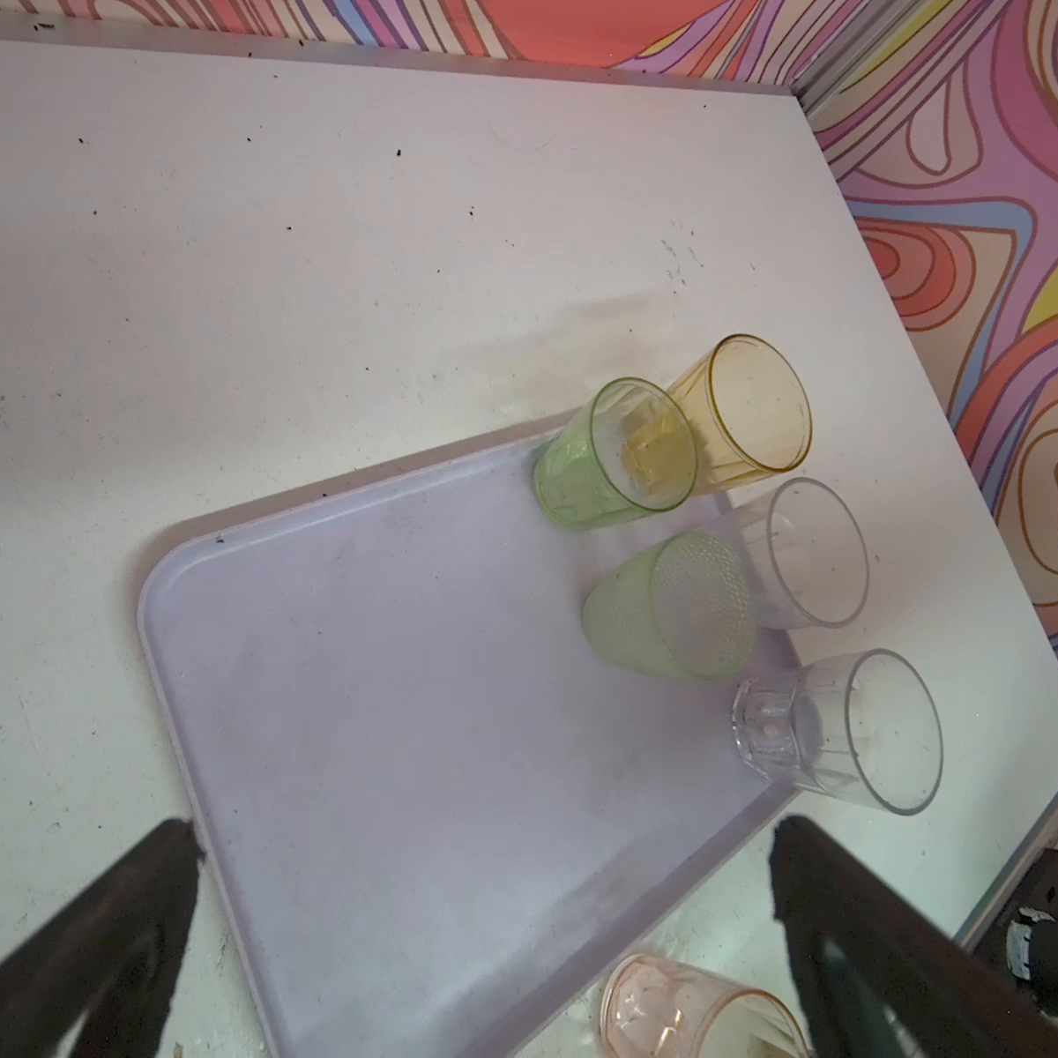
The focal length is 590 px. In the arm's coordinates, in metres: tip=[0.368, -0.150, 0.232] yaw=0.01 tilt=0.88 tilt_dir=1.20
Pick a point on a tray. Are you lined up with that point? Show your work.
Tray: pixel (470, 802)
Where the gripper would land, going straight down: (290, 780)
Offset right in the picture ≈ 0.093 m
Offset up in the picture ≈ -0.013 m
Picture right, in the arm's axes = (cos(yaw), sin(yaw)) = (cos(0.01), sin(0.01)) = (1.000, 0.010)
Picture up, in the arm's axes = (-sin(yaw), cos(yaw)) = (-0.010, 1.000)
Move = offset right × picture right + offset up × picture up = 0.093 × (1.000, 0.010) + (-0.013) × (-0.010, 1.000) = (0.093, -0.012) m
Target = tip + move = (0.368, -0.150) + (0.093, -0.012) = (0.461, -0.162) m
Length of the move = √(0.093² + (-0.012)²) = 0.094 m
Lined up (within 0.02 m)? 0.094 ≥ 0.02, so no
